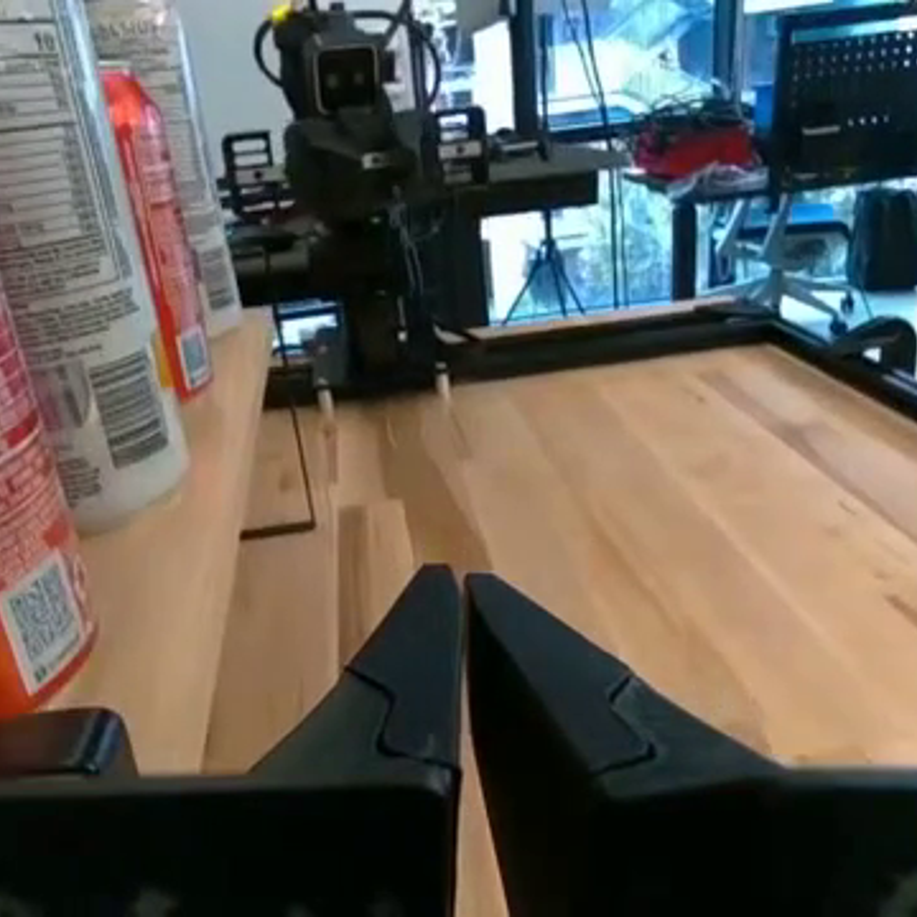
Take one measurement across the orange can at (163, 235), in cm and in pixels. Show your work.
Real span ≈ 11.3 cm
Endpoints: (126, 70), (198, 390)
Span in pixels = √((198 - 126)² + (390 - 70)²) = 328 px
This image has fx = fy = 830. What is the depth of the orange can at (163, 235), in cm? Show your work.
Depth = focal length × real span / span in pixels = 830 × 11.3 / 328 = 28.6 cm
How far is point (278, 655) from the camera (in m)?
0.42
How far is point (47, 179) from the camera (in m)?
0.20
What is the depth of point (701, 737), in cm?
6.4
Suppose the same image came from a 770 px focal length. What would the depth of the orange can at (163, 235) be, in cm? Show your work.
Depth = focal length × real span / span in pixels = 770 × 11.3 / 328 = 26.5 cm
